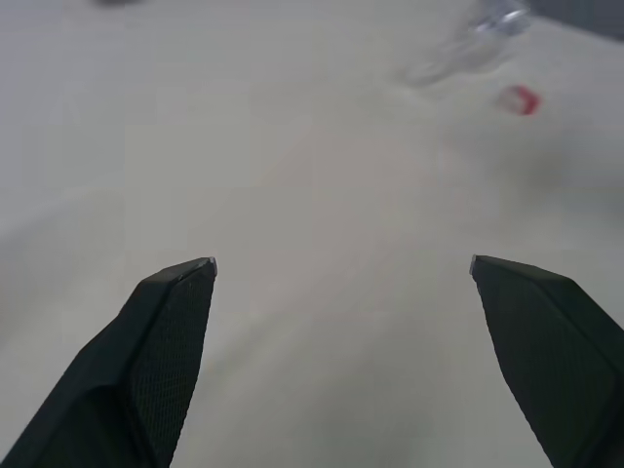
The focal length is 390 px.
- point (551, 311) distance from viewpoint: 69mm
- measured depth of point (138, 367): 60mm
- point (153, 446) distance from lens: 63mm
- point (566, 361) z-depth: 65mm
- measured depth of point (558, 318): 68mm
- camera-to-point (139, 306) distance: 69mm
